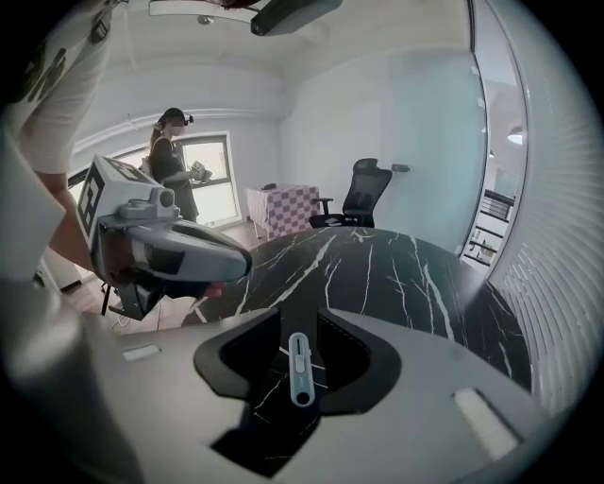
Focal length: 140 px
distance from camera to the spot at pixel x=296, y=265?
0.39 metres

Tell me how far into the scene the spot at pixel x=374, y=300 sits, measured from the camera.
0.26 metres

what depth is the office chair at
(Use "absent" if it's out of view.)
1.48 metres

